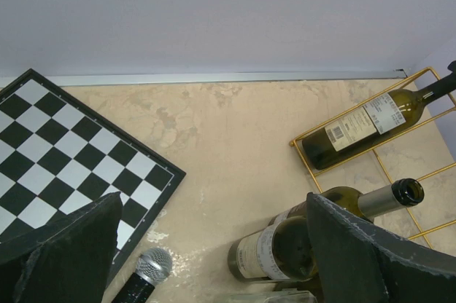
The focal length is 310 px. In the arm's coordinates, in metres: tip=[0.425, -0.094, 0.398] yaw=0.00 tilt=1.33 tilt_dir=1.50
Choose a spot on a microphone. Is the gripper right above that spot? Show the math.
Microphone: pixel (153, 268)
Going straight down, the gripper lands at: (151, 269)
Error right in the image ≈ 0.002 m
Error up in the image ≈ 0.001 m
Image right, in the arm's axes = (cos(yaw), sin(yaw)) = (cos(0.00), sin(0.00)) = (1.000, 0.000)
Image up, in the arm's axes = (-sin(yaw), cos(yaw)) = (0.000, 1.000)
Move = error right × image right + error up × image up = 0.002 × (1.000, 0.000) + 0.001 × (0.000, 1.000) = (0.002, 0.001) m
Target = tip + move = (0.425, -0.094) + (0.002, 0.001) = (0.427, -0.093) m
Distance to move = √(0.002² + 0.001²) = 0.002 m
Lined up (within 0.02 m)? 0.002 < 0.02, so yes
